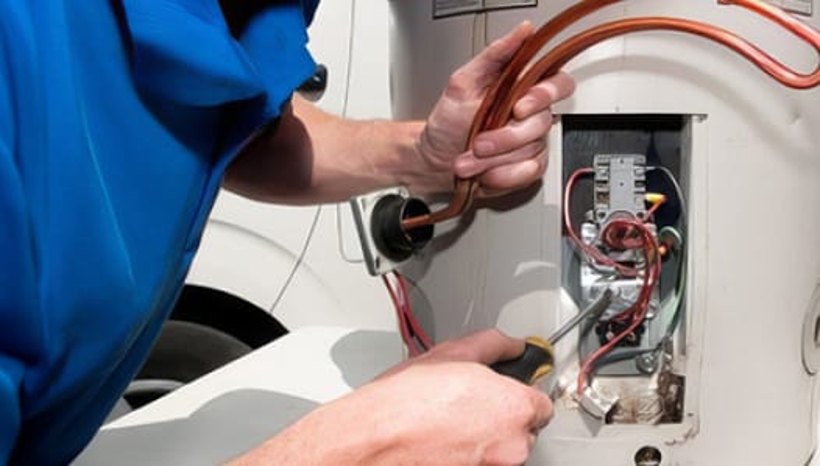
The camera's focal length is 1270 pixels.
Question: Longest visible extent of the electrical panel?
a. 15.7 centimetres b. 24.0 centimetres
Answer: b.

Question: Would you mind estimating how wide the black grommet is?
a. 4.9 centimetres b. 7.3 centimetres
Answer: a.

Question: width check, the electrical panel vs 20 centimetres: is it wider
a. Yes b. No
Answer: b.

